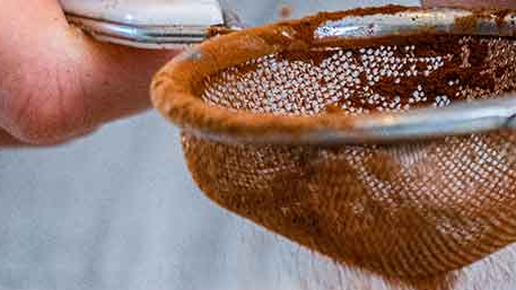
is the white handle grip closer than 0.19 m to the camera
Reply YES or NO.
NO
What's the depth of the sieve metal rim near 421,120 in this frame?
Estimated at 0.370 m.
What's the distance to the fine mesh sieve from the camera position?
Depth: 0.371 m.
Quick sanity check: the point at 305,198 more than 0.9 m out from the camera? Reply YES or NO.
NO
